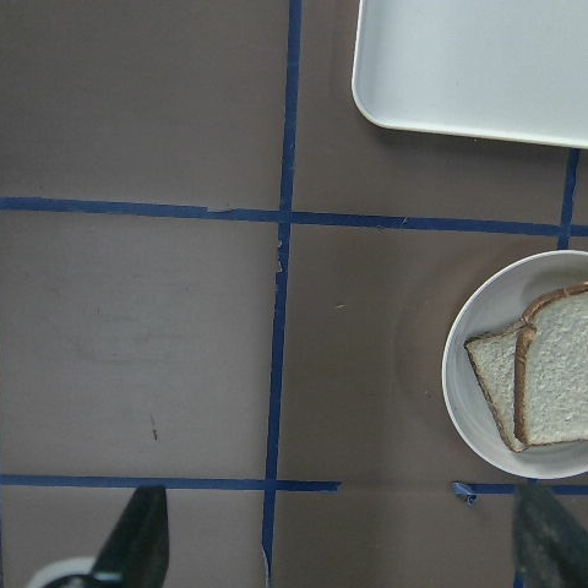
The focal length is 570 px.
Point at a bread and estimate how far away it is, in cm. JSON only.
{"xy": [583, 354], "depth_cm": 47.1}
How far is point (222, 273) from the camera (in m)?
0.47
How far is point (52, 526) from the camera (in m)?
0.52
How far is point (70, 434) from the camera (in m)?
0.50
